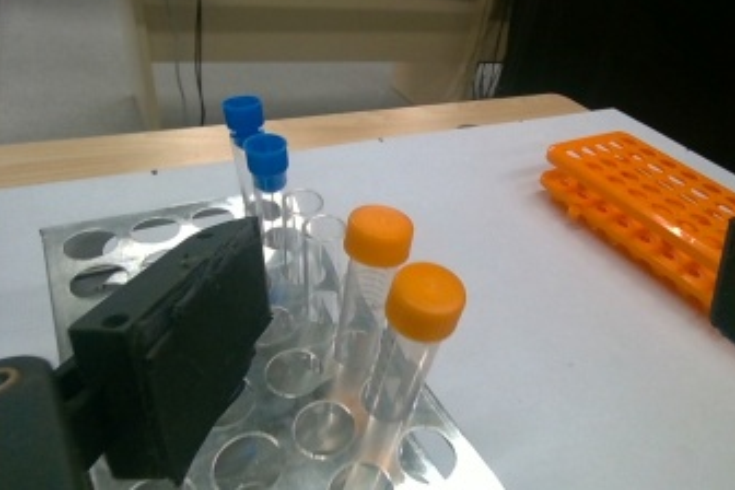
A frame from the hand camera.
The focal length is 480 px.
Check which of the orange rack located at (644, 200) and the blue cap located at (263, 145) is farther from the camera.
orange rack

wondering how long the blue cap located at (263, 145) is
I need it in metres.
0.023

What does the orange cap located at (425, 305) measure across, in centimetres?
1.9

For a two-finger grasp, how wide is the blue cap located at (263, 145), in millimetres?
14

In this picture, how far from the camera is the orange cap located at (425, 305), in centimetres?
12.4

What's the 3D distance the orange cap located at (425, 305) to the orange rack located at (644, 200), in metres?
0.304

